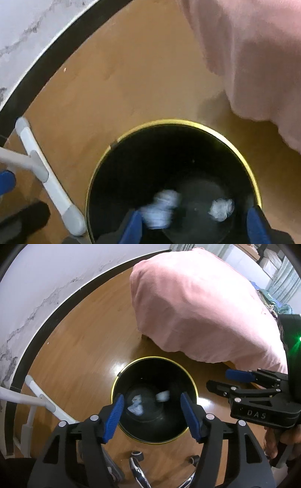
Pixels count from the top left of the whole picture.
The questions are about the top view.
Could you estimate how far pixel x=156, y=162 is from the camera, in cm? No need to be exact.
Somewhere near 43 centimeters.
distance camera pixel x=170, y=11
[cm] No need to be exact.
Close to 75 centimeters.
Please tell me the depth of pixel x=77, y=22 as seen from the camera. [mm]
Maybe 768 millimeters.
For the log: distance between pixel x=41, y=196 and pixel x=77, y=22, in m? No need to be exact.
0.61 meters
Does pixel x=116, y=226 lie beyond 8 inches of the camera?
Yes
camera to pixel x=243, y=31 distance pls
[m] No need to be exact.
Maybe 0.21 meters.
